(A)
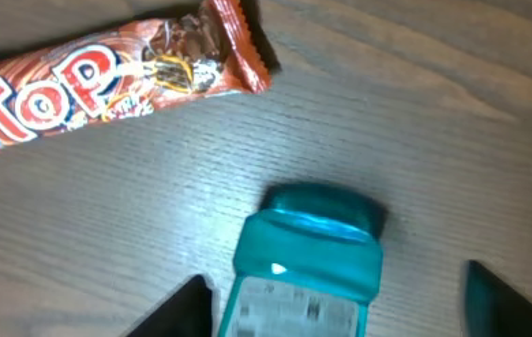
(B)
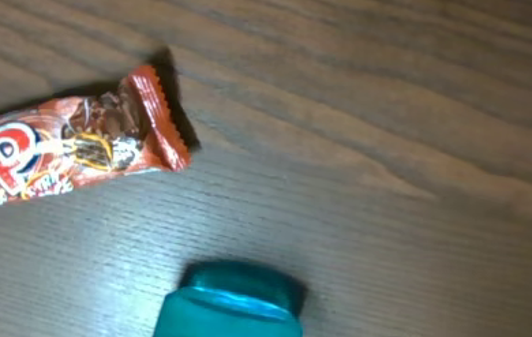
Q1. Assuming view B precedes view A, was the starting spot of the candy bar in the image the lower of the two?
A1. yes

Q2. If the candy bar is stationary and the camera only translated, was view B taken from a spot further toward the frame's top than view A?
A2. yes

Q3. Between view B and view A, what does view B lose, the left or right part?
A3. left

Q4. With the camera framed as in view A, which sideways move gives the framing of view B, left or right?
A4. right

